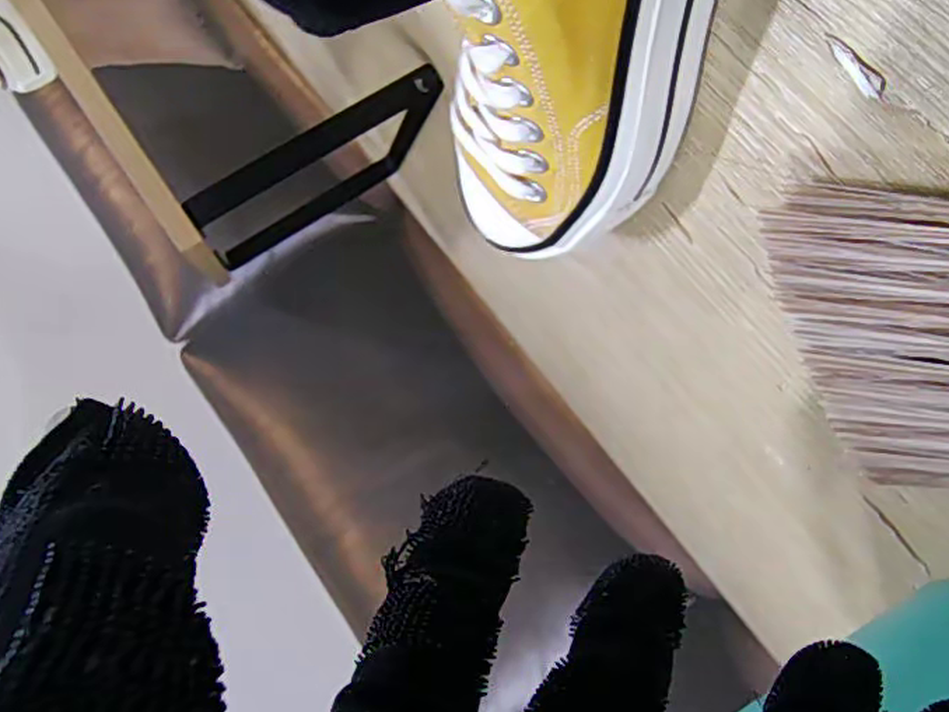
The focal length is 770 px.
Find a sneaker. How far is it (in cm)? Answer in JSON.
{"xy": [585, 11], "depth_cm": 18.3}
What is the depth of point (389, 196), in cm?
60.1
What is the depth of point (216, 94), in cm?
68.0
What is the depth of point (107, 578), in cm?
6.6
